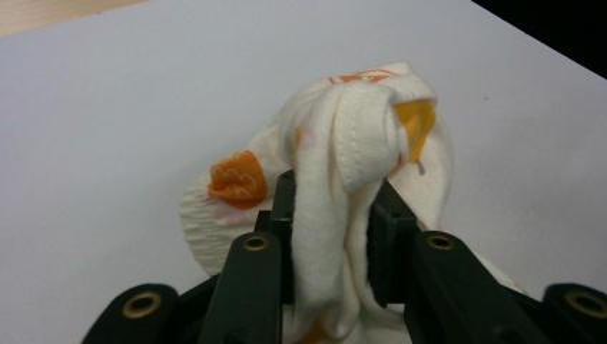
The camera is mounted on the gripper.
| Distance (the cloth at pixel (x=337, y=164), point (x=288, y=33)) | 10.7 inches |
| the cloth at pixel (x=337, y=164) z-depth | 3.2 inches |
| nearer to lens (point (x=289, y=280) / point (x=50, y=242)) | point (x=289, y=280) |
